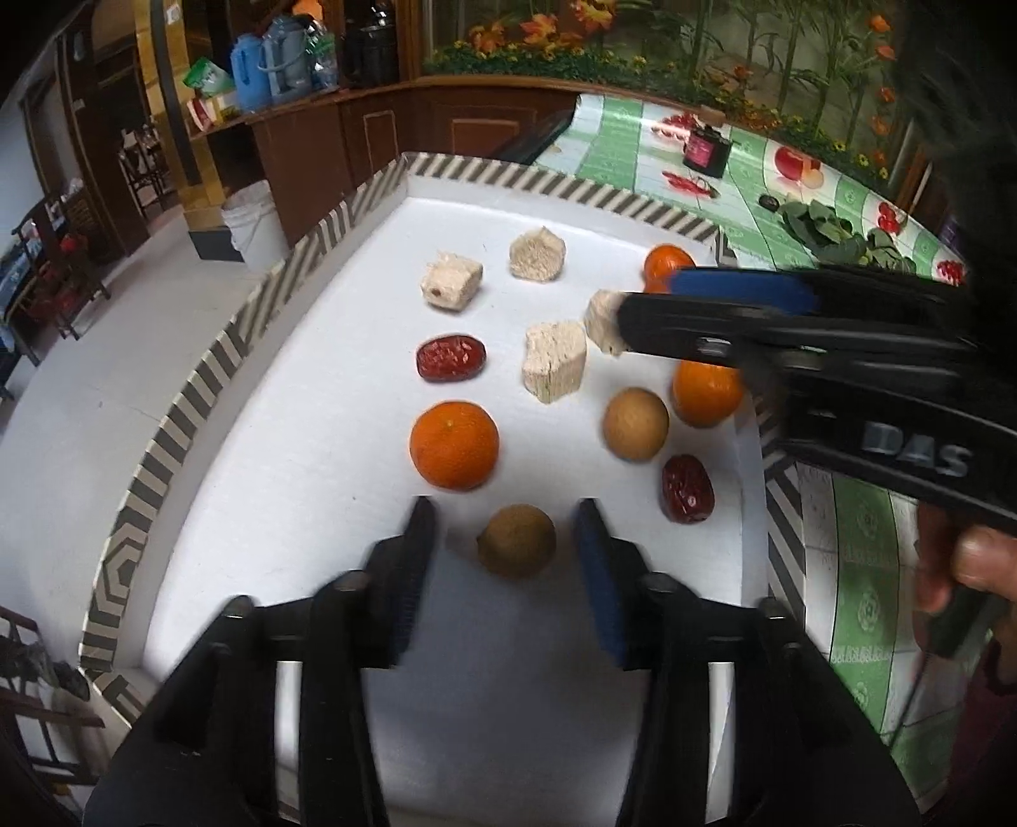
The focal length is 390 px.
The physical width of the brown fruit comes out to 0.023 m.
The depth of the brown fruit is 0.113 m.
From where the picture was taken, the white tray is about 0.162 m away.
